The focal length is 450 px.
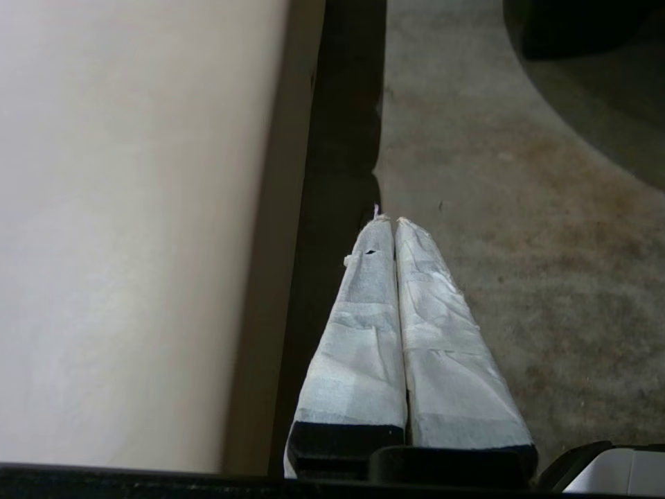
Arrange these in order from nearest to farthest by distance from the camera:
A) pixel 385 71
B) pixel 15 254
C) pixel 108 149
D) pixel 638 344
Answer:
pixel 15 254, pixel 108 149, pixel 638 344, pixel 385 71

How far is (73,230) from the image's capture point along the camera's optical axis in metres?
0.31

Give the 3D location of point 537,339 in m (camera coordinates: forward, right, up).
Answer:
(0.692, 0.322, -0.142)

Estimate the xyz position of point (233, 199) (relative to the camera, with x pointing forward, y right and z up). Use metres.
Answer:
(0.325, -0.071, 0.036)

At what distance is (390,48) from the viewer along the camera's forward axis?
98.2cm

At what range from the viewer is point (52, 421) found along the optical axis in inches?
10.02

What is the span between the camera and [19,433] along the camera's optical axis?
0.25 meters

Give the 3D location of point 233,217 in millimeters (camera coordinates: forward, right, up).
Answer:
(319, -70, 22)

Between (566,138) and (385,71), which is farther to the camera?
(385,71)

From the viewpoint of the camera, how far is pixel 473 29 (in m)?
1.00

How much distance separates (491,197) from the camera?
80.7 centimetres

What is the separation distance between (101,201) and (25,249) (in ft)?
0.18

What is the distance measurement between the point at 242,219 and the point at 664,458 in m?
0.43

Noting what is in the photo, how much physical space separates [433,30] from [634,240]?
2.000 feet

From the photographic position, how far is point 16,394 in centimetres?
26.1

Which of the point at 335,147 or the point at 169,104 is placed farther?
the point at 335,147

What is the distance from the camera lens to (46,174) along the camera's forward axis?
0.33 metres

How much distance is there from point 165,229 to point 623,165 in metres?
0.85

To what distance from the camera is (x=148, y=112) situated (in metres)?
0.35

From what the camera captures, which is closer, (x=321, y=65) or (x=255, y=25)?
(x=255, y=25)

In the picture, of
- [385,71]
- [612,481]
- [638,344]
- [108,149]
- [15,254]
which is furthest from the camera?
[385,71]

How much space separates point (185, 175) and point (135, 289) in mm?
90

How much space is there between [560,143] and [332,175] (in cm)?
44.6
